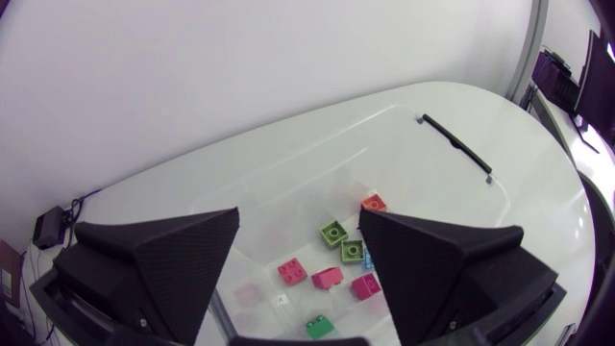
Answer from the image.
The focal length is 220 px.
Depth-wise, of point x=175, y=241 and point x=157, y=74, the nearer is point x=175, y=241.
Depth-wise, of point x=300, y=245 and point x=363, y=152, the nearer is point x=363, y=152.
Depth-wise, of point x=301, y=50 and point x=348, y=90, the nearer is point x=301, y=50.
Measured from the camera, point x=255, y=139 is 0.497 meters away.
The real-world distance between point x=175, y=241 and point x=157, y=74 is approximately 0.416 meters.
